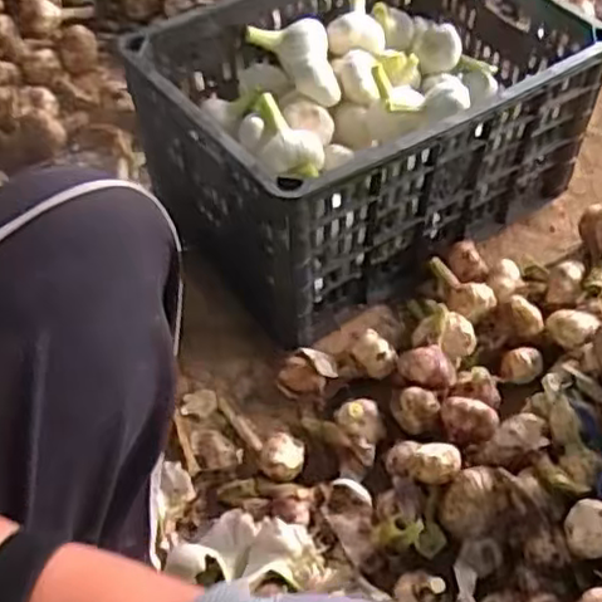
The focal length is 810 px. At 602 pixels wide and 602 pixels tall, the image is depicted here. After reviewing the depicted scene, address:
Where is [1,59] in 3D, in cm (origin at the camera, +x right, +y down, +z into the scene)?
(-42.0, -34.0, 115.9)

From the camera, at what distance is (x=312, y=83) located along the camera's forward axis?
87.0 centimetres

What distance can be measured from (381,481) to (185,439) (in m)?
0.200

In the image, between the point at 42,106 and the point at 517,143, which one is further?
the point at 42,106

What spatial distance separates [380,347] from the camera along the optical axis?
803mm

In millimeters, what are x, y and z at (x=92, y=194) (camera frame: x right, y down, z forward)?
(-110, -57, 434)

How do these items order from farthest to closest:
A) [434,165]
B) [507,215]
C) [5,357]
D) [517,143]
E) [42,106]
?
[42,106] → [507,215] → [517,143] → [434,165] → [5,357]

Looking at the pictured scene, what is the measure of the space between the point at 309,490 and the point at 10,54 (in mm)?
784

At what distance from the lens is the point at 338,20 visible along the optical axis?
2.984 feet

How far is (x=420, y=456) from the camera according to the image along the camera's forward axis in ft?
2.362

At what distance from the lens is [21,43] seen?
1.172m

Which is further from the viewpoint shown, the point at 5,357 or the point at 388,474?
the point at 388,474

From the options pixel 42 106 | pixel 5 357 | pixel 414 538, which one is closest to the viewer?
pixel 5 357

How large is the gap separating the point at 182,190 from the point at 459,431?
0.418 metres

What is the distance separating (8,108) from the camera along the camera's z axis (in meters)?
1.068

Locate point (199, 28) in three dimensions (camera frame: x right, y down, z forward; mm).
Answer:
(-111, -299, 891)

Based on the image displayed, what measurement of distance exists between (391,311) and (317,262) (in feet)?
0.428

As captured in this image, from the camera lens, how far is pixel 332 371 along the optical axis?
81.8 cm

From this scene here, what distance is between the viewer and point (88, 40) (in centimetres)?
119.3

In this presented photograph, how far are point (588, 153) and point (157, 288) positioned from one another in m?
0.822

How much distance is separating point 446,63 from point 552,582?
0.592 metres

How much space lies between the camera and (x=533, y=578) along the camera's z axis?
2.222 feet
